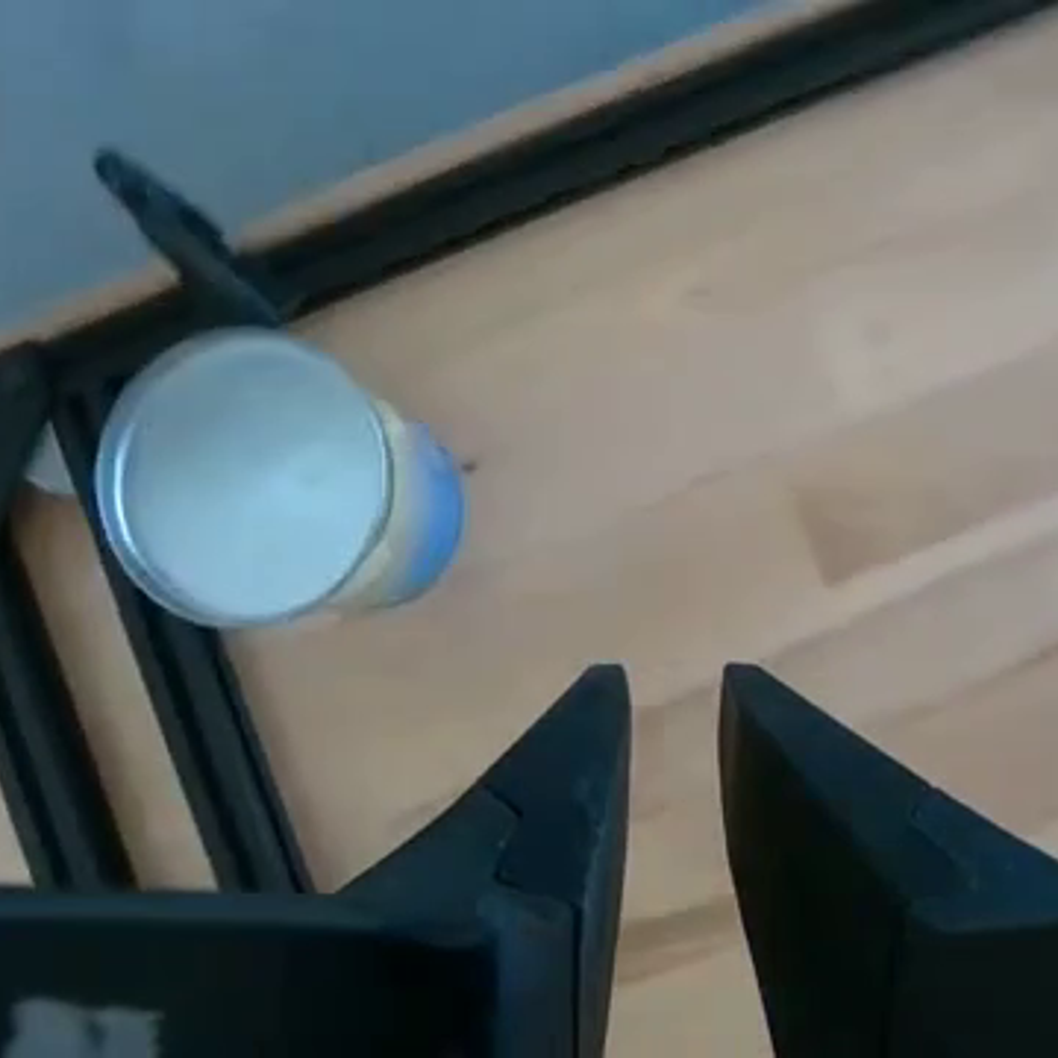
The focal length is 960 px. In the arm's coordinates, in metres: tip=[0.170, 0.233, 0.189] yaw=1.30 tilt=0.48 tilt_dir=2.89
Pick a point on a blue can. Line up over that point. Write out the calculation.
Blue can: pixel (265, 483)
Spot straight below the gripper: (620, 677)
Gap right in the image ≈ -0.083 m
Gap up in the image ≈ 0.045 m
Image right, in the arm's axes = (cos(yaw), sin(yaw)) = (cos(1.30), sin(1.30)) = (0.267, 0.964)
Image up, in the arm's axes = (-sin(yaw), cos(yaw)) = (-0.964, 0.267)
Move = gap right × image right + gap up × image up = -0.083 × (0.267, 0.964) + 0.045 × (-0.964, 0.267) = (-0.066, -0.068) m
Target = tip + move = (0.170, 0.233) + (-0.066, -0.068) = (0.104, 0.165) m
Length of the move = √((-0.066)² + (-0.068)²) = 0.095 m
Lined up already (within 0.02 m)? 0.095 ≥ 0.02, so no
